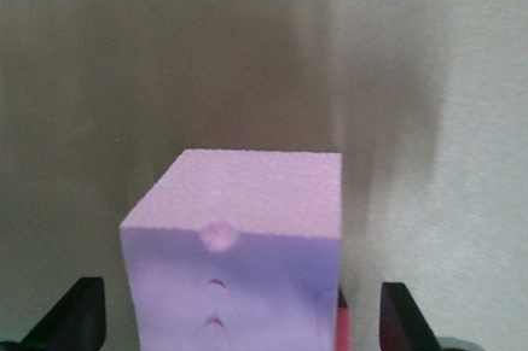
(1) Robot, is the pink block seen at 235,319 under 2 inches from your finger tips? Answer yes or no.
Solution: yes
